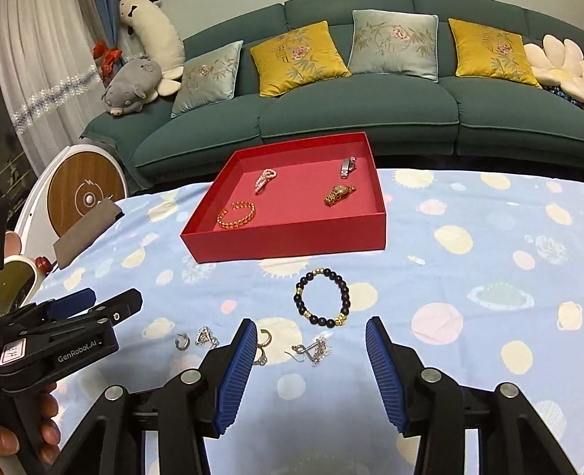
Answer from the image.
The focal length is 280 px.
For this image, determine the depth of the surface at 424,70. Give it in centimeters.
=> I'd say 93.4 centimeters.
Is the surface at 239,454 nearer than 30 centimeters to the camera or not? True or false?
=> True.
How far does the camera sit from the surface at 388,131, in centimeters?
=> 81.6 centimeters, roughly.
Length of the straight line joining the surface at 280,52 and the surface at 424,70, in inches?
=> Estimated: 26.3 inches.
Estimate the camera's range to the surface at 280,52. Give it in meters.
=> Around 1.100 meters.
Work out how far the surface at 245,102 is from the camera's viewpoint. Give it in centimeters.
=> It's 111.1 centimeters away.
